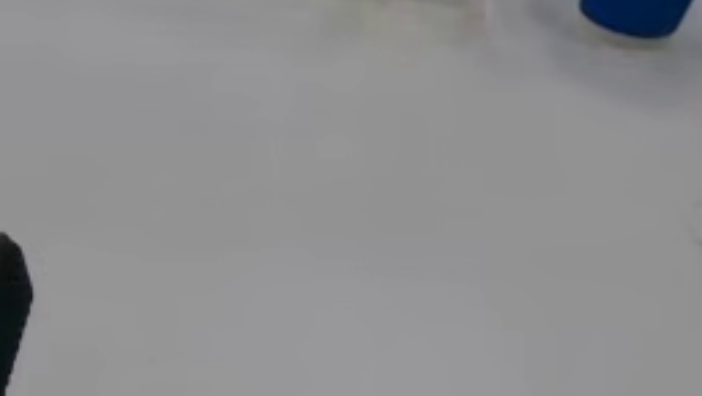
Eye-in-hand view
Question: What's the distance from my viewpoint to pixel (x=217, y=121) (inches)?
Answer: 16.1 in.

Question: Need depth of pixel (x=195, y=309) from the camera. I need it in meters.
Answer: 0.312 m.

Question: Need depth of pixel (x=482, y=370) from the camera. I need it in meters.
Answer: 0.310 m.

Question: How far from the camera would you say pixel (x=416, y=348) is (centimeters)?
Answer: 31.4 cm.

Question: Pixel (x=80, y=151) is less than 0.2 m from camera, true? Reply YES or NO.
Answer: NO.

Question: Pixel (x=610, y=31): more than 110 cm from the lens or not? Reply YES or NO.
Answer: NO.

